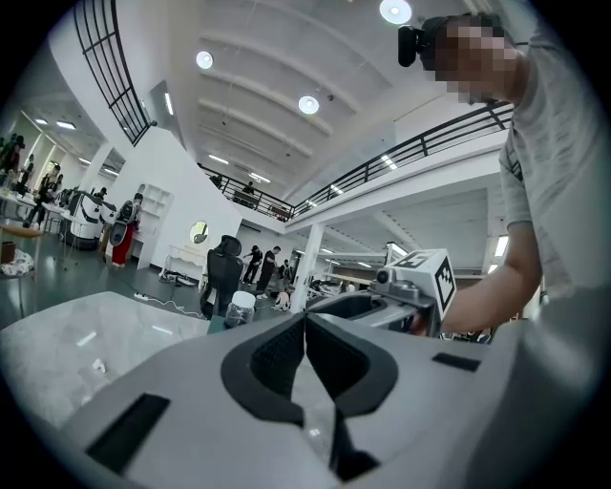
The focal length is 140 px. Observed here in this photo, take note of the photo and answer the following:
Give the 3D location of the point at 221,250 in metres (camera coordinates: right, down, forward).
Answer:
(-0.810, 0.075, 1.279)

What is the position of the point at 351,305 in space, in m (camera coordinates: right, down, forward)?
(0.062, 0.082, 0.177)

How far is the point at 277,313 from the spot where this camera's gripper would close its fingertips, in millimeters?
3266

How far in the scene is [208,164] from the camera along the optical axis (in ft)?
17.850

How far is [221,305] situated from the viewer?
1.250 meters

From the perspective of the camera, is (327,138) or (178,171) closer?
(178,171)

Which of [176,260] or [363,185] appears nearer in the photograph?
[363,185]

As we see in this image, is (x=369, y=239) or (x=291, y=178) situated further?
(x=291, y=178)

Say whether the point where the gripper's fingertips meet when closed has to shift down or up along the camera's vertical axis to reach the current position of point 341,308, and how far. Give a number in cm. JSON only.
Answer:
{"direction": "down", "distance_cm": 3.2}

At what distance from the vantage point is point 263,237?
5423 millimetres

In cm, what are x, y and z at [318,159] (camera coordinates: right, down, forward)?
(46.8, -287.4, 457.1)

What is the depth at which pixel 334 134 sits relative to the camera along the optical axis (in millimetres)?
4008

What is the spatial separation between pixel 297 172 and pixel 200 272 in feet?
17.466

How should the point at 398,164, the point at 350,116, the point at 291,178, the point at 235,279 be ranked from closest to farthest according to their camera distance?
1. the point at 235,279
2. the point at 398,164
3. the point at 350,116
4. the point at 291,178

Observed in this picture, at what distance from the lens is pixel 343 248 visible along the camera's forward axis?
5026mm

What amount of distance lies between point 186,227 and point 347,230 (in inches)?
166.30

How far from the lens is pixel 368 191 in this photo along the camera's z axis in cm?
225.1

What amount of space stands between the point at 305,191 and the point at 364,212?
3.870m

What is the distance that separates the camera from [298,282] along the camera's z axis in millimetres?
3393

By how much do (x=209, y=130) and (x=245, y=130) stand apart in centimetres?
167.3

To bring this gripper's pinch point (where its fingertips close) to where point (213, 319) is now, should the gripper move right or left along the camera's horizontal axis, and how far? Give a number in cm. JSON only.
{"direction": "left", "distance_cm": 26.5}

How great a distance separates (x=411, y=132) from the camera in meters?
1.961

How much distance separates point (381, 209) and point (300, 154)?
14.102 ft

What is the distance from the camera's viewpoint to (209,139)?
15.234 feet

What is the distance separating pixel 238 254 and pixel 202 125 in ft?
21.442

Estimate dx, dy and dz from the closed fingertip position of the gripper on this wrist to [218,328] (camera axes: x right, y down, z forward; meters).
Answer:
(-0.231, 0.166, 0.197)

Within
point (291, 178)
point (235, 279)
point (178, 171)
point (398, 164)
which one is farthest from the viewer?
point (291, 178)
